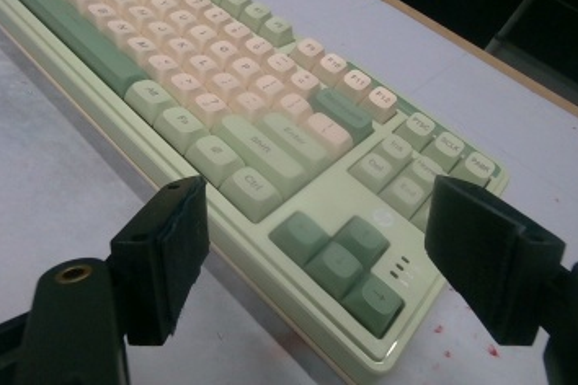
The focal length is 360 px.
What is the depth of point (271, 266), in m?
0.14
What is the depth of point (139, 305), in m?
0.07
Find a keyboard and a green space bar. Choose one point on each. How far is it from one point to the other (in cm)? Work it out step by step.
Keyboard: pixel (222, 97), depth ≈ 18.5 cm
Green space bar: pixel (90, 44), depth ≈ 18.3 cm
Offset across the image ≈ 7.3 cm
Depth offset = 18.5 - 18.3 = 0.2 cm
Total distance = √(offset across the image² + depth offset²) = √(7.3² + 0.2²) = 7.3 cm
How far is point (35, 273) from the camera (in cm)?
13.2
